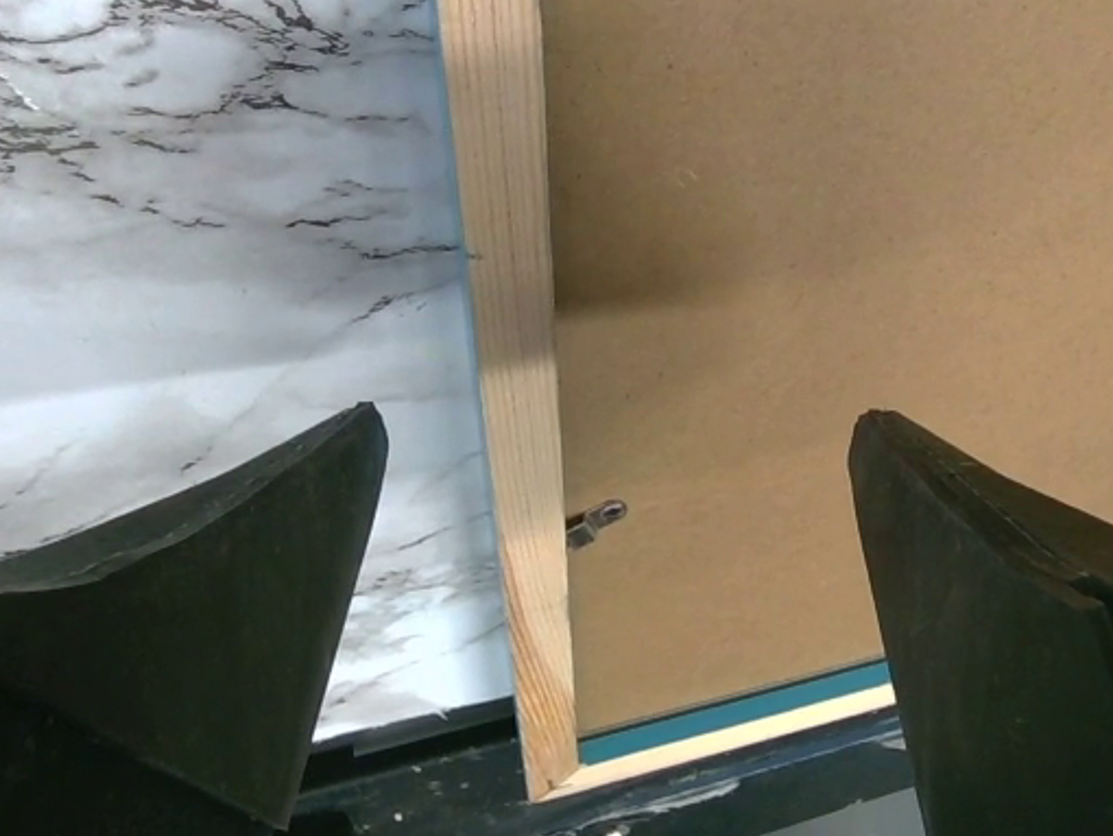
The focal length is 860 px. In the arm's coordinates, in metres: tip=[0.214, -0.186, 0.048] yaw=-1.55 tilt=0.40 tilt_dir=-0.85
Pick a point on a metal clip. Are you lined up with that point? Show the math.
Metal clip: pixel (581, 531)
Going straight down, the gripper lands at: (580, 336)
Gap right in the picture: about -0.003 m
Gap up in the picture: about -0.056 m
Picture right, in the arm's axes = (cos(yaw), sin(yaw)) = (cos(-1.55), sin(-1.55)) = (0.021, -1.000)
Picture up, in the arm's axes = (-sin(yaw), cos(yaw)) = (1.000, 0.021)
Move = gap right * picture right + gap up * picture up = -0.003 * (0.021, -1.000) + (-0.056) * (1.000, 0.021) = (-0.056, 0.002) m
Goal = tip + move = (0.214, -0.186) + (-0.056, 0.002) = (0.158, -0.184) m
Distance to move = sqrt((-0.056)^2 + 0.002^2) = 0.056 m
Lined up (within 0.02 m)? 0.056 >= 0.02, so no
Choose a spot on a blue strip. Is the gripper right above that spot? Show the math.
Blue strip: pixel (625, 741)
Going straight down, the gripper lands at: (580, 336)
Gap right in the picture: about 0.003 m
Gap up in the picture: about -0.148 m
Picture right, in the arm's axes = (cos(yaw), sin(yaw)) = (cos(-1.55), sin(-1.55)) = (0.021, -1.000)
Picture up, in the arm's axes = (-sin(yaw), cos(yaw)) = (1.000, 0.021)
Move = gap right * picture right + gap up * picture up = 0.003 * (0.021, -1.000) + (-0.148) * (1.000, 0.021) = (-0.148, -0.006) m
Goal = tip + move = (0.214, -0.186) + (-0.148, -0.006) = (0.066, -0.192) m
Distance to move = sqrt((-0.148)^2 + (-0.006)^2) = 0.148 m
Lined up (within 0.02 m)? 0.148 >= 0.02, so no
